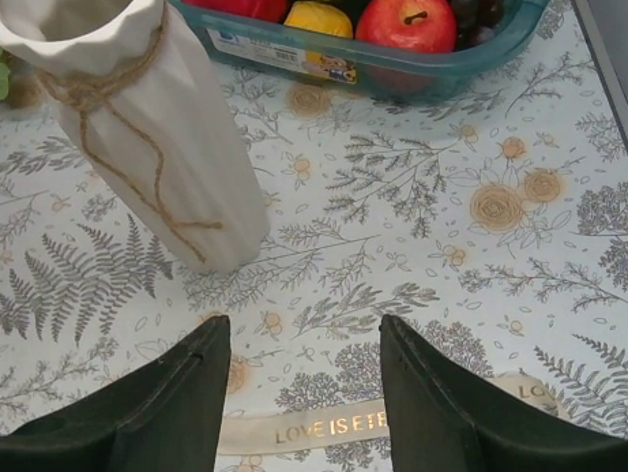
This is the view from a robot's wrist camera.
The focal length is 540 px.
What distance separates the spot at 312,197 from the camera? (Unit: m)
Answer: 0.429 m
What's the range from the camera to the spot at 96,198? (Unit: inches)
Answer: 17.5 in
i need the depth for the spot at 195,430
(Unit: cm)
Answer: 10.3 cm
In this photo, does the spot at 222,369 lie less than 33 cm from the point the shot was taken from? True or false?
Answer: true
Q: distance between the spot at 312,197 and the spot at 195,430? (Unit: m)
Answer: 0.333 m
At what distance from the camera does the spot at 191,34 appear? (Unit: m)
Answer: 0.243 m
